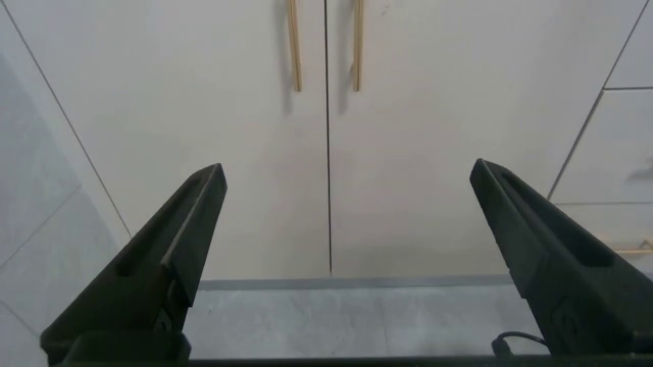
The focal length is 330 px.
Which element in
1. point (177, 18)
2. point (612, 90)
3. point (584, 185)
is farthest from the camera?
point (584, 185)

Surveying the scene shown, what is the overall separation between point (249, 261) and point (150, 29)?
41.6 centimetres

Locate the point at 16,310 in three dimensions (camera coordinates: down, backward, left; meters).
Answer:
(0.169, -0.451, 0.419)

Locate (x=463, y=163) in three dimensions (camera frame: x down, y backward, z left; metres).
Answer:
(-0.035, -0.509, -0.210)

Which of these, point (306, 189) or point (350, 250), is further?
point (350, 250)

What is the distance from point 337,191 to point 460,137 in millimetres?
200

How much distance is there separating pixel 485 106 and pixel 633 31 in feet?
0.581

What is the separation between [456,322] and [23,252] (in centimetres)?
77.6

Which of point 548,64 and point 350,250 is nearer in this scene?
point 548,64

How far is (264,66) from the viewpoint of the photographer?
414mm

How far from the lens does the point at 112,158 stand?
0.495 metres

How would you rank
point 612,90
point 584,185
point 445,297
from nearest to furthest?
1. point 612,90
2. point 584,185
3. point 445,297

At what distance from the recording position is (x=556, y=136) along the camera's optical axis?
19.05 inches

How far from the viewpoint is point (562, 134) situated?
0.482 meters

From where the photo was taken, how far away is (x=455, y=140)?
0.484 metres

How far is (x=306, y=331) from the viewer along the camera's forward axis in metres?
0.720

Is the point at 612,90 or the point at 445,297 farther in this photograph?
the point at 445,297

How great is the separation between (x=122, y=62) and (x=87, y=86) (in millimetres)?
64

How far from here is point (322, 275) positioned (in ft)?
2.192

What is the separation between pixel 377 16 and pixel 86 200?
0.531 meters

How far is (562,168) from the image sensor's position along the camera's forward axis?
20.47 inches

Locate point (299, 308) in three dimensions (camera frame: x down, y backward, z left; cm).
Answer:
(27.6, -75.7, 5.9)

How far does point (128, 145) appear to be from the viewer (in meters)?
0.481
